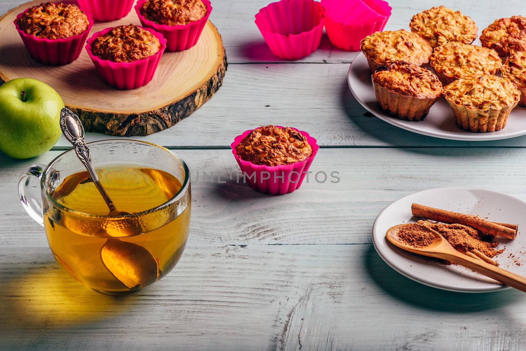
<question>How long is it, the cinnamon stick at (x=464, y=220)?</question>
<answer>In real life, the cinnamon stick at (x=464, y=220) is about 0.084m long.</answer>
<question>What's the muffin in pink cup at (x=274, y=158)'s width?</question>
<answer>Measured across, the muffin in pink cup at (x=274, y=158) comes to 0.067m.</answer>
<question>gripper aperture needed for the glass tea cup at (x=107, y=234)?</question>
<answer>The true width of the glass tea cup at (x=107, y=234) is 0.107m.</answer>
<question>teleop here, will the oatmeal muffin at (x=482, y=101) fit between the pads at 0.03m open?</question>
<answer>nope</answer>
